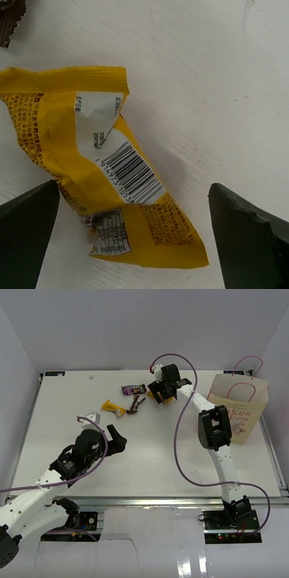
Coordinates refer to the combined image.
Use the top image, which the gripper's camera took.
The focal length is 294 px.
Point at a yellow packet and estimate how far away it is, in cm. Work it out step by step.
Pixel: (93, 167)
Edges: (53, 69), (141, 266)
Size in pixels = √((141 - 53)² + (266 - 69)²) = 216 px
Actual size ≈ 10.4 cm
Depth = focal length · actual size / size in pixels = 294 · 10.4 / 216 = 14.2 cm
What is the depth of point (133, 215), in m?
0.14
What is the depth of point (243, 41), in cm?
16.7
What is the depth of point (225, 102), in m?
0.17
